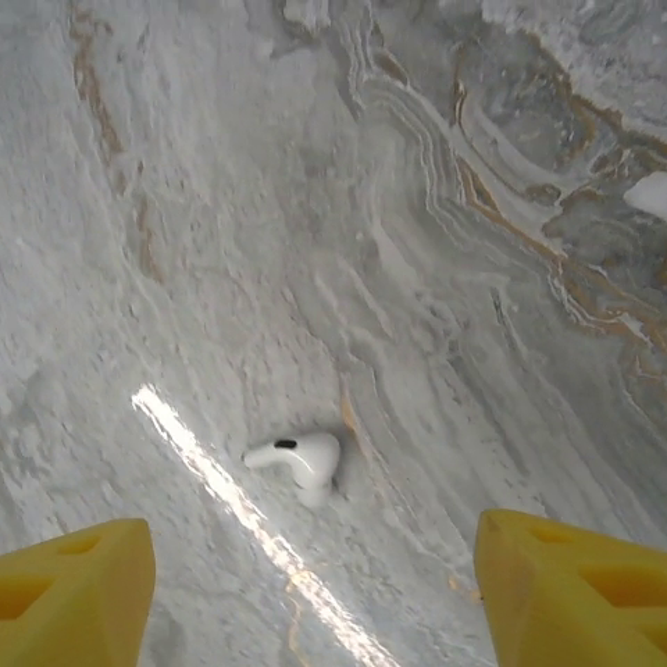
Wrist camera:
What's the sideways correction so the jaws line up with the loose earbud located at 303,459? Reply in plain English.
Looks like 0.1 inches left.

After a 5 inches push forward along its pointing axis, is the end effector still shy of the loose earbud located at 303,459? Reply YES or NO.
NO

